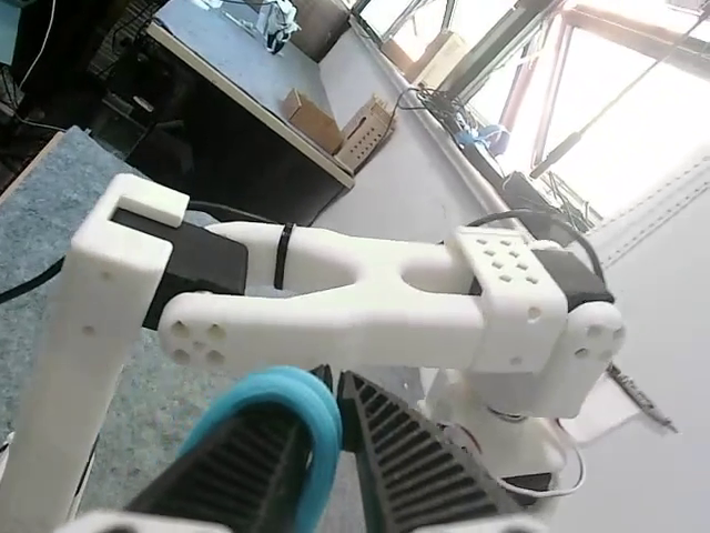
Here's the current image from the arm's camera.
the spot at column 685, row 262 z-depth: 29.2 centimetres
camera-to-spot at column 625, row 240 distance: 28.0 centimetres
distance between the spot at column 685, row 262 and the spot at column 640, row 221: 4.2 centimetres
depth of the spot at column 617, row 220: 28.2 centimetres
